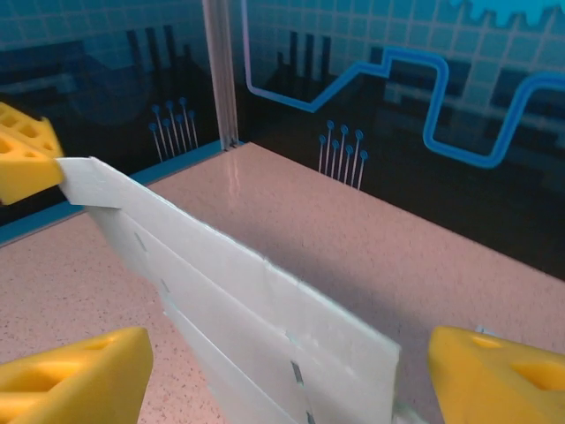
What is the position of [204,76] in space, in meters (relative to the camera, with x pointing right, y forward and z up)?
(-0.204, 0.884, 0.357)

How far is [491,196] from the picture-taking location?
57.3 centimetres

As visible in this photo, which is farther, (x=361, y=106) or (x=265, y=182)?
(x=265, y=182)

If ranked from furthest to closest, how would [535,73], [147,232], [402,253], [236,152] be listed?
[236,152] → [402,253] → [535,73] → [147,232]

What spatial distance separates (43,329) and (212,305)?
439mm

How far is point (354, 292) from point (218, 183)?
414mm

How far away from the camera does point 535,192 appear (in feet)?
1.72

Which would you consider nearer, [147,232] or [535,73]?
[147,232]

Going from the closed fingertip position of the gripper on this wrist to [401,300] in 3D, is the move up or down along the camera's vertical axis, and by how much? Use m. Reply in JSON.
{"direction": "down", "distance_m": 0.094}

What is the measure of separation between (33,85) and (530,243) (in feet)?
3.00

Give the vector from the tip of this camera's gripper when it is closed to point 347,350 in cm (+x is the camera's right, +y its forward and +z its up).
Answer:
(1.7, 0.6, -0.4)

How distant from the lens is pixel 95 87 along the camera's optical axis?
71.0 centimetres

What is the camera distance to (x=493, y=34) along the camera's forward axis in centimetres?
48.1

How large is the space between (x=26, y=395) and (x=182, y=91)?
0.89 meters

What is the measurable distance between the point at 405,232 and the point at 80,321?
0.56 metres

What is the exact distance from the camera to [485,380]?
0.225 ft

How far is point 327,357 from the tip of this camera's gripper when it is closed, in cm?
2.4

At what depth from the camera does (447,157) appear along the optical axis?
1.964ft

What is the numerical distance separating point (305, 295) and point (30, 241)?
28.05 inches

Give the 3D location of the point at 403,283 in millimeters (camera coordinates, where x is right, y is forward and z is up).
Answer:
(191, 549, -107)

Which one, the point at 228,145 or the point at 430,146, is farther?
the point at 228,145

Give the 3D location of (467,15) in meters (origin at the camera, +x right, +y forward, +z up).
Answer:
(0.265, 0.493, 0.288)

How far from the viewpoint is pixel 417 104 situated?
598mm

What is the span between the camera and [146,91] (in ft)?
2.59

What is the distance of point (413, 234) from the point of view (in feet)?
2.12

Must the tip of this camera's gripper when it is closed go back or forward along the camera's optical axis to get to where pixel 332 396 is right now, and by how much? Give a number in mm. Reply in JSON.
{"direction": "forward", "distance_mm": 29}

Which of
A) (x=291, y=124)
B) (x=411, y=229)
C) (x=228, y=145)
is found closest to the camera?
(x=411, y=229)
